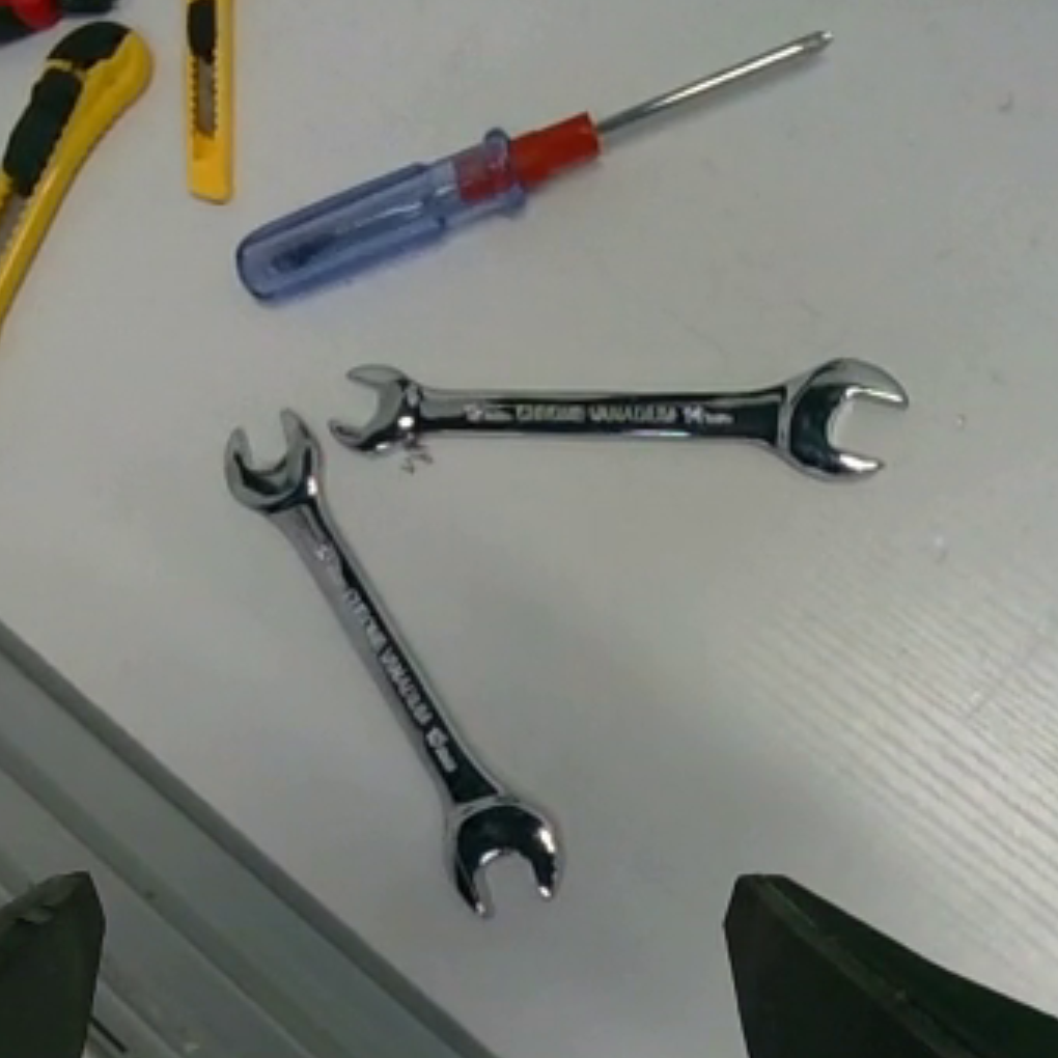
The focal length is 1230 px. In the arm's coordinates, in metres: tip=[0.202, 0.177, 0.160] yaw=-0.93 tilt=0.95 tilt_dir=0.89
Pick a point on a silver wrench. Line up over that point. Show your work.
Silver wrench: at (490, 826)
Going straight down, the gripper lands at: (634, 847)
Offset right in the image ≈ -0.038 m
Offset up in the image ≈ 0.006 m
Image right, in the arm's axes = (cos(yaw), sin(yaw)) = (cos(-0.93), sin(-0.93)) = (0.598, -0.802)
Image up, in the arm's axes = (-sin(yaw), cos(yaw)) = (0.802, 0.598)
Move = offset right × image right + offset up × image up = -0.038 × (0.598, -0.802) + 0.006 × (0.802, 0.598) = (-0.018, 0.034) m
Target = tip + move = (0.202, 0.177) + (-0.018, 0.034) = (0.184, 0.211) m
Distance to move = √((-0.018)² + 0.034²) = 0.038 m
Lined up already (within 0.02 m)? 0.038 ≥ 0.02, so no
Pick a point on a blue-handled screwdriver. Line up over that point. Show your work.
Blue-handled screwdriver: at (399, 213)
Going straight down, the gripper lands at: (634, 847)
Offset right in the image ≈ -0.059 m
Offset up in the image ≈ 0.171 m
Image right, in the arm's axes = (cos(yaw), sin(yaw)) = (cos(-0.93), sin(-0.93)) = (0.598, -0.802)
Image up, in the arm's axes = (-sin(yaw), cos(yaw)) = (0.802, 0.598)
Move = offset right × image right + offset up × image up = -0.059 × (0.598, -0.802) + 0.171 × (0.802, 0.598) = (0.102, 0.150) m
Target = tip + move = (0.202, 0.177) + (0.102, 0.150) = (0.304, 0.327) m
Distance to move = √(0.102² + 0.150²) = 0.181 m
Lined up already (within 0.02 m)? 0.181 ≥ 0.02, so no
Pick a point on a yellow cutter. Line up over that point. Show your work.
Yellow cutter: at (94, 73)
Going straight down, the gripper lands at: (634, 847)
Offset right in the image ≈ -0.154 m
Offset up in the image ≈ 0.230 m
Image right, in the arm's axes = (cos(yaw), sin(yaw)) = (cos(-0.93), sin(-0.93)) = (0.598, -0.802)
Image up, in the arm's axes = (-sin(yaw), cos(yaw)) = (0.802, 0.598)
Move = offset right × image right + offset up × image up = -0.154 × (0.598, -0.802) + 0.230 × (0.802, 0.598) = (0.092, 0.261) m
Target = tip + move = (0.202, 0.177) + (0.092, 0.261) = (0.294, 0.438) m
Distance to move = √(0.092² + 0.261²) = 0.277 m
Lined up already (within 0.02 m)? 0.277 ≥ 0.02, so no
